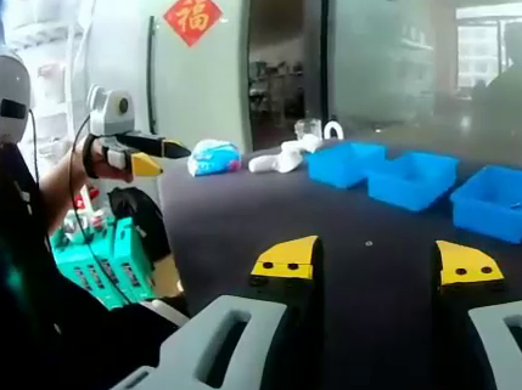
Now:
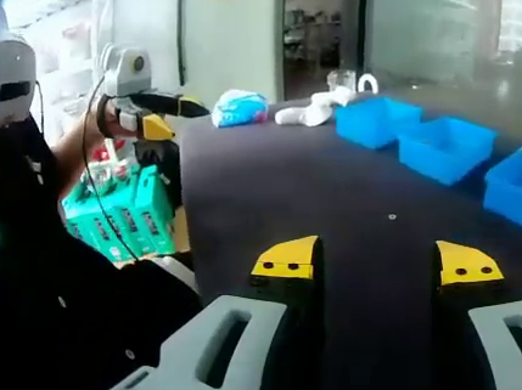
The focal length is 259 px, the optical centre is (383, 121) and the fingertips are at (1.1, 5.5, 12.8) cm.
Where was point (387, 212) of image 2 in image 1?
[363, 239]
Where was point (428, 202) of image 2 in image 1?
[401, 228]
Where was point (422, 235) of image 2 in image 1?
[399, 255]
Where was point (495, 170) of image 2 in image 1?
[460, 191]
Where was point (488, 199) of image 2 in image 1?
[457, 217]
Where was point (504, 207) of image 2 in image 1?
[473, 222]
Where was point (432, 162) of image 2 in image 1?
[400, 192]
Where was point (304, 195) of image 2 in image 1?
[284, 231]
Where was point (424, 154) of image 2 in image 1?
[392, 186]
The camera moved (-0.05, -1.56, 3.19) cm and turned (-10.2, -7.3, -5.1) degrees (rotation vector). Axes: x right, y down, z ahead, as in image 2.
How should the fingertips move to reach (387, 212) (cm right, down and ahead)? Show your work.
Same point in image 1: (363, 239)
Lens distortion: too large to triangulate
Estimated depth: about 31.1 cm
Right of the camera: about 0.5 cm
Down from the camera: about 11.4 cm
From the fingertips = (right, down, depth) - fingertips = (0.5, 11.4, 31.1) - (1.1, 5.5, 12.8) = (-0.6, 5.9, 18.3) cm
Would closing now pinch that exact spot? no
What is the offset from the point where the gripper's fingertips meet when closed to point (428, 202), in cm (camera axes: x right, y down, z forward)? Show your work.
Same point in image 1: (401, 228)
Lens distortion: too large to triangulate
Estimated depth: about 33.2 cm
Right of the camera: about 6.1 cm
Down from the camera: about 10.8 cm
From the fingertips = (right, down, depth) - fingertips = (6.1, 10.8, 33.2) - (1.1, 5.5, 12.8) = (5.0, 5.3, 20.4) cm
Would closing now pinch that exact spot? no
